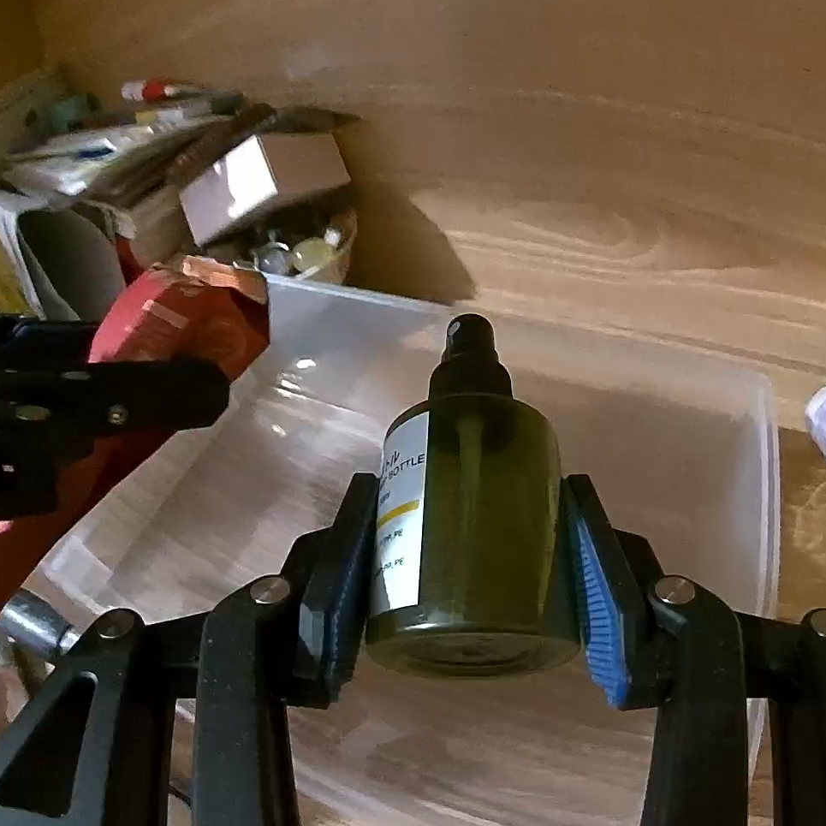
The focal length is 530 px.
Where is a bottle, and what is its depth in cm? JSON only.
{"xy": [473, 593], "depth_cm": 8.0}
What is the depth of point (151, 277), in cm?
15.3
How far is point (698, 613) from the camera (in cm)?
6.8
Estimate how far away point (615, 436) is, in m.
0.207
